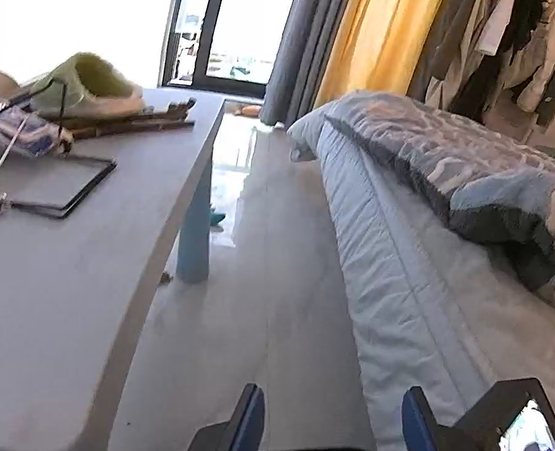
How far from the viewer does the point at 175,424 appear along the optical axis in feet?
2.043

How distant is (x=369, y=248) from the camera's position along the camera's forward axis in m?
0.659

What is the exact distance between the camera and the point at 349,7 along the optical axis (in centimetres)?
161.5

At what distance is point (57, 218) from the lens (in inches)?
13.30

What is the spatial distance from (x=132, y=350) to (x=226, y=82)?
220.6 cm

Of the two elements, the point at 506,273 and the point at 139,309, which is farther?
the point at 506,273

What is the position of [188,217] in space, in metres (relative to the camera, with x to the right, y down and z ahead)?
(-0.206, -0.023, 0.875)

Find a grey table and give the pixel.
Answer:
(26, 291)

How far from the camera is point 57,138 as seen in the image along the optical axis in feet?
1.416

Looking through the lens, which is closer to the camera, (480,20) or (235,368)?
(235,368)

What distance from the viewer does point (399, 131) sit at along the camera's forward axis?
705mm

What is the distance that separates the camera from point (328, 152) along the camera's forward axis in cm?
110.2

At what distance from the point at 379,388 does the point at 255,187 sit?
3.404 feet

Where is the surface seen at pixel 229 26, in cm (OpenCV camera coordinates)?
(-31.7, -119.9, 205.3)

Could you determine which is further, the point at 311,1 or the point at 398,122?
the point at 311,1

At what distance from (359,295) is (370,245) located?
9.1 centimetres

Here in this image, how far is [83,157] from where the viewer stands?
43.5 centimetres

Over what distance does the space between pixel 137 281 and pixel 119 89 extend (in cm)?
37.1
